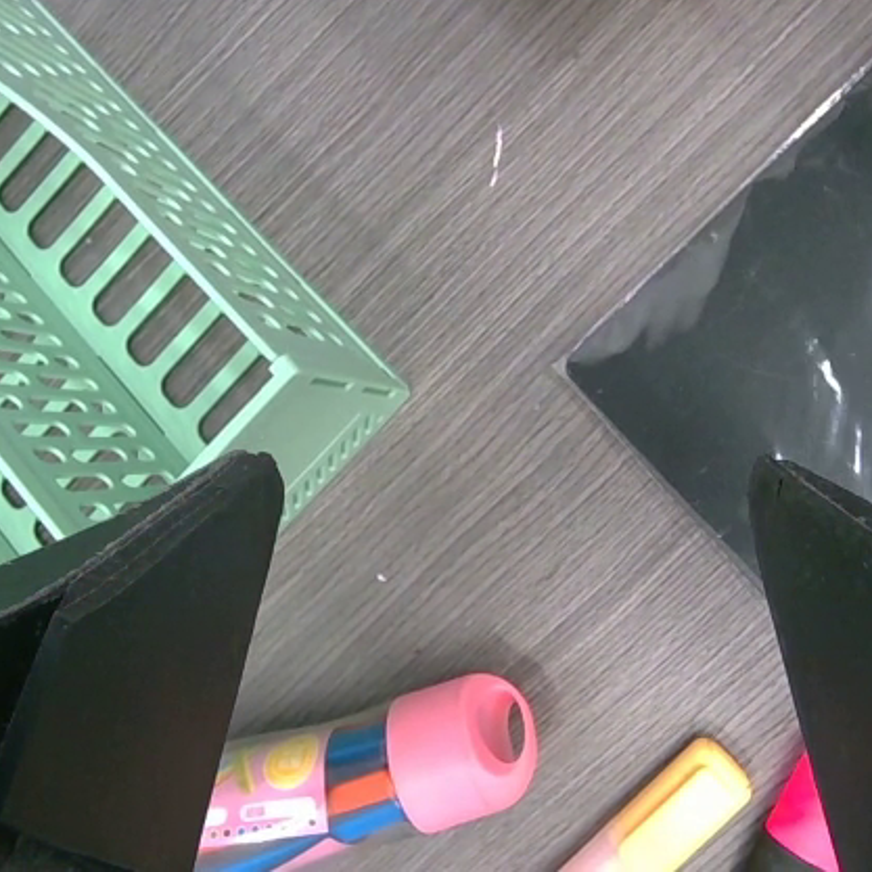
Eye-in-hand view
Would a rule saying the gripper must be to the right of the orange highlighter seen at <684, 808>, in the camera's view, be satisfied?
No
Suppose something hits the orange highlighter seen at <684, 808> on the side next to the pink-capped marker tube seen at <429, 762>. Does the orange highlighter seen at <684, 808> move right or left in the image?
Right
